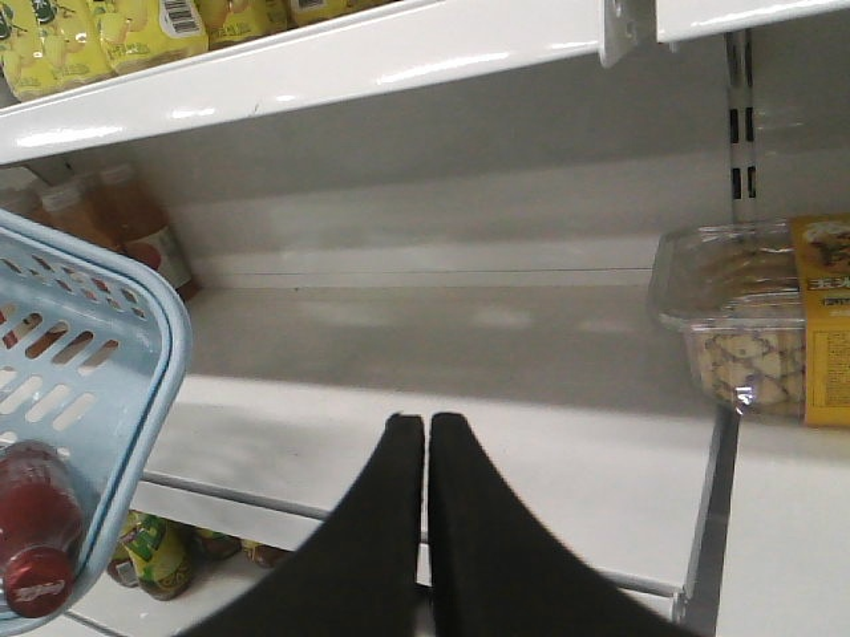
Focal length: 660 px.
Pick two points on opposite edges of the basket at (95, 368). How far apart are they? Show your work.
True size ≈ 16.5 cm
Edges: (95, 247), (95, 581)
Apparent size = 581 − 247 = 334 px
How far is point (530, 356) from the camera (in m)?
0.589
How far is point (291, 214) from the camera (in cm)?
82.6
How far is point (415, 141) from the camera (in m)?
0.692
